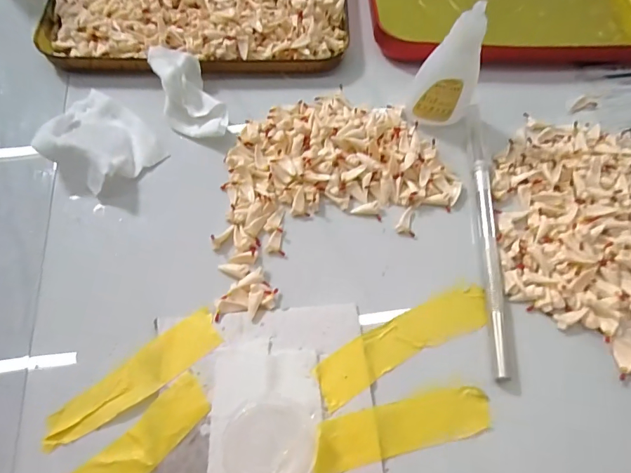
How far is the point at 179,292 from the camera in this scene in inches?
9.30

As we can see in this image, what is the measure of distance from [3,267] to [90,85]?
125 millimetres

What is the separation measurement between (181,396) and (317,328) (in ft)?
0.221

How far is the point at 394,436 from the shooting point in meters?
0.175

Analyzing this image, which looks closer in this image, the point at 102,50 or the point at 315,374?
the point at 315,374

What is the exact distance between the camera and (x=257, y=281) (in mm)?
196

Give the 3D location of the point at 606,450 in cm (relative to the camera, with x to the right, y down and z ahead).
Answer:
(12.3, 9.1, 17.9)

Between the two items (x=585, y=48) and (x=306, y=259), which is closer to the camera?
(x=306, y=259)

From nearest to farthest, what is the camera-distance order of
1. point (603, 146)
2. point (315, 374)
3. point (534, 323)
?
point (315, 374)
point (534, 323)
point (603, 146)

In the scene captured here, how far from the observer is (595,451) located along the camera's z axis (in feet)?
0.583

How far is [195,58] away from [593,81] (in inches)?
10.12

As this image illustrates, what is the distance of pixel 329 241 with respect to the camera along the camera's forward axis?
0.214 meters

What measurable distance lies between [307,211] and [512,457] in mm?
144

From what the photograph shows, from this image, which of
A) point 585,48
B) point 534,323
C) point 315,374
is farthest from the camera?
point 585,48

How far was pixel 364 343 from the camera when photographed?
189 mm

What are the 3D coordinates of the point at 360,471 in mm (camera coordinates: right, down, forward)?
(18, 96, 166)

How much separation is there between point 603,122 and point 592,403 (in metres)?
0.166

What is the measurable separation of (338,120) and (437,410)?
16.0 centimetres

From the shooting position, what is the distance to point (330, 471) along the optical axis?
0.164m

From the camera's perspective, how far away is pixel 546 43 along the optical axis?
0.982ft

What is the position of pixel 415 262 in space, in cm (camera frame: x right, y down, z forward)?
(5.1, 1.3, 21.0)

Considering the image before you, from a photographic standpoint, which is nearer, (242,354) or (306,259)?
(242,354)

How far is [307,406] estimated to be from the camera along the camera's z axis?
17.2 cm
